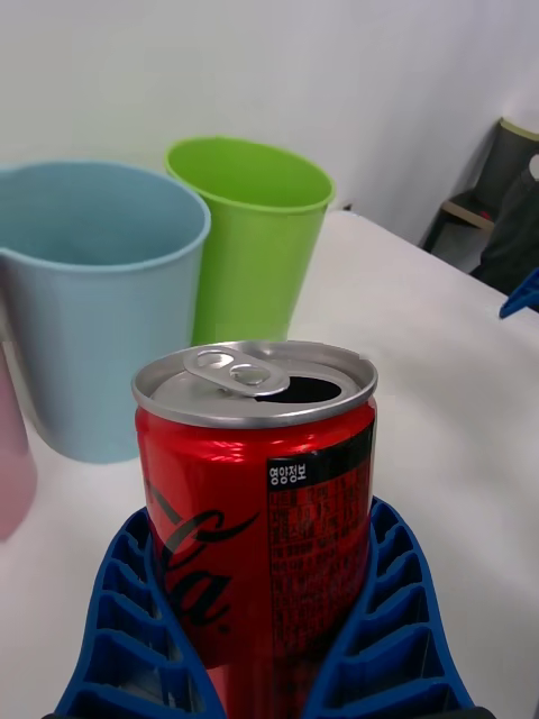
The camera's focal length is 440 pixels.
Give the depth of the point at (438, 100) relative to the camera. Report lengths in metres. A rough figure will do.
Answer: 0.96 metres
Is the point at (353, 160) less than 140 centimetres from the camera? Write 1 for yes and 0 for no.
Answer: 1
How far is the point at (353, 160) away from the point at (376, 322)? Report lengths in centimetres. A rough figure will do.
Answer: 38 centimetres
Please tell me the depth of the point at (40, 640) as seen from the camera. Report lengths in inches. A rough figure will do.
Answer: 12 inches
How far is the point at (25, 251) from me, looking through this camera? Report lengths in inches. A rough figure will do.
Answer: 14 inches
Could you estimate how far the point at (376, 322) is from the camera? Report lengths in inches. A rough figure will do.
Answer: 26 inches
